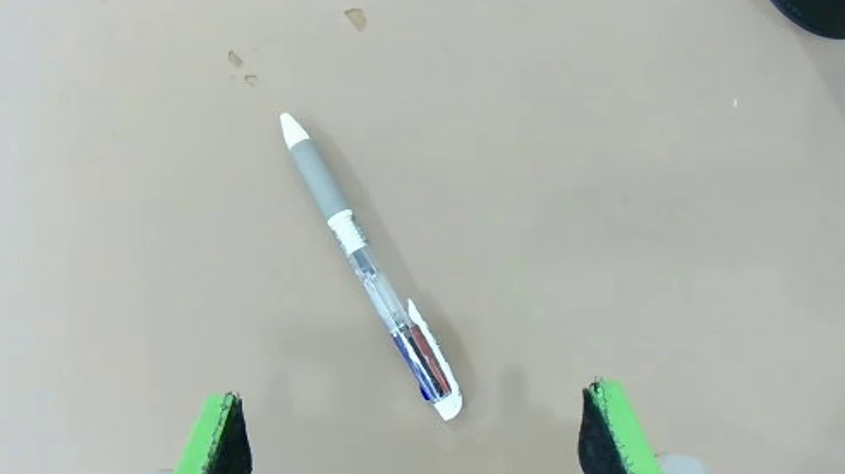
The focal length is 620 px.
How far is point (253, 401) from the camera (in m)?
0.249
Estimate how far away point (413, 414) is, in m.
0.240
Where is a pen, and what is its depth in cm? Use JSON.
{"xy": [402, 320], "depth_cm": 23.9}
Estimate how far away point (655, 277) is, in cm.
23.2
